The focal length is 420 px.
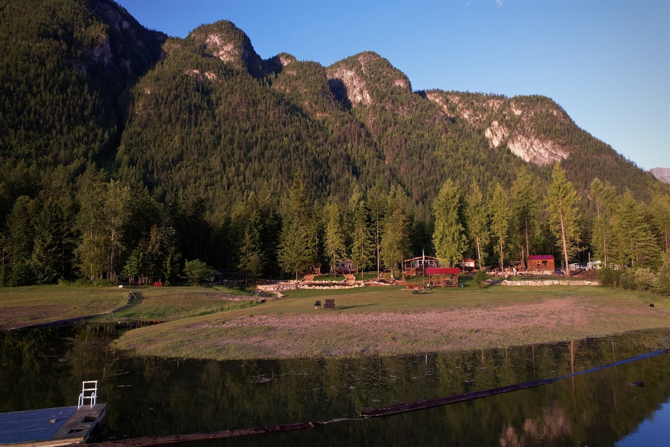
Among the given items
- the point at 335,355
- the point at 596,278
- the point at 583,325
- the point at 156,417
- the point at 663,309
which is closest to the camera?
the point at 156,417

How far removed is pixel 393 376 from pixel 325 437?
6.53m

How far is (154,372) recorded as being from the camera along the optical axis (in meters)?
20.5

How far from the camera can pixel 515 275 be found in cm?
7269

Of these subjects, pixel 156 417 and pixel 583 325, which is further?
pixel 583 325

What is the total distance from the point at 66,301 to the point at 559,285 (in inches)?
2407

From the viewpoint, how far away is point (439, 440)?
12.8 metres

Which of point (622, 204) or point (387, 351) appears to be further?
point (622, 204)

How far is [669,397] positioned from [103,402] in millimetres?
22279

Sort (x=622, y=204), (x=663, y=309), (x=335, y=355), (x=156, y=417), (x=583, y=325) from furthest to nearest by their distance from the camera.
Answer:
1. (x=622, y=204)
2. (x=663, y=309)
3. (x=583, y=325)
4. (x=335, y=355)
5. (x=156, y=417)

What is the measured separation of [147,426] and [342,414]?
6528 millimetres

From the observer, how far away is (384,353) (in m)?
23.0

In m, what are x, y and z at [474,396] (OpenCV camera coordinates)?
(5.29, 6.59, 16.12)

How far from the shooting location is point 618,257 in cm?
7206

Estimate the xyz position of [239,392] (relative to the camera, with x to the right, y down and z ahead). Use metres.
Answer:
(-3.88, 6.89, 17.31)

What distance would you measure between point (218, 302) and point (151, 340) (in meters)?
21.9

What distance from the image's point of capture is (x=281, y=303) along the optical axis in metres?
46.7

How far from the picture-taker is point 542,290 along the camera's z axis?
51.7 metres

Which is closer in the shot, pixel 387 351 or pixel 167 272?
pixel 387 351

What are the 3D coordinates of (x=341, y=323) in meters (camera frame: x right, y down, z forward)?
(0.47, 7.28, 30.98)

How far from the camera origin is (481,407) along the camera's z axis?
50.5ft

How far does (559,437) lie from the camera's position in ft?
42.5

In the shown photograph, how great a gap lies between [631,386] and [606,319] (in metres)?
17.3
